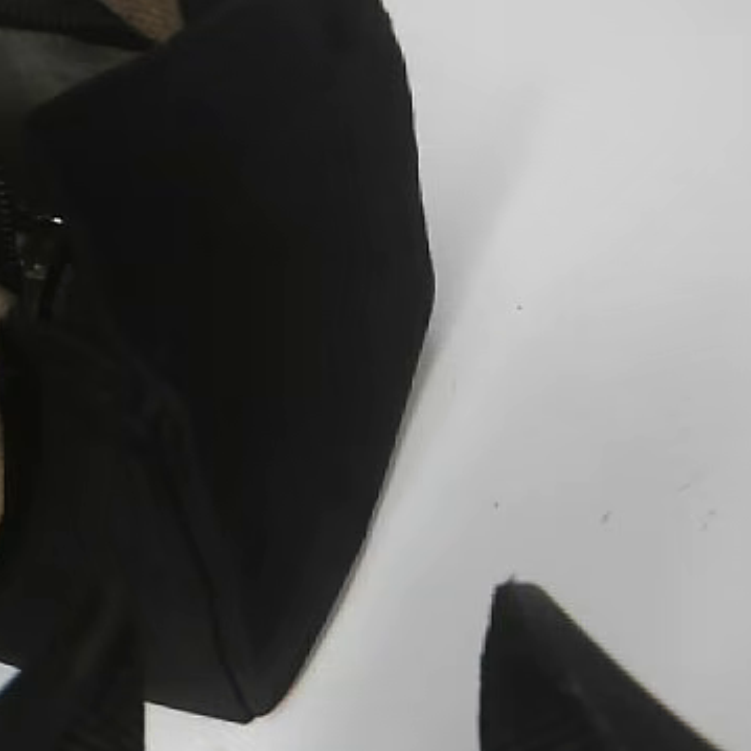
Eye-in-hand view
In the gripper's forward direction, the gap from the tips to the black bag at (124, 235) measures 79 millimetres.
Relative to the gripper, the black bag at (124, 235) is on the left.
